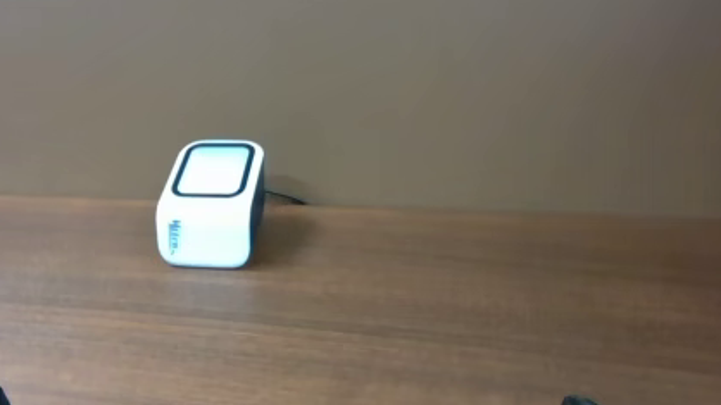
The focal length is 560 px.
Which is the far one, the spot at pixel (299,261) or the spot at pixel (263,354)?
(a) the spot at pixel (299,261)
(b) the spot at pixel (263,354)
a
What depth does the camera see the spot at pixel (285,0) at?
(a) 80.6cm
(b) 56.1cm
b
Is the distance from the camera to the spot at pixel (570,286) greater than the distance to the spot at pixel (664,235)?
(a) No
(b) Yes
a
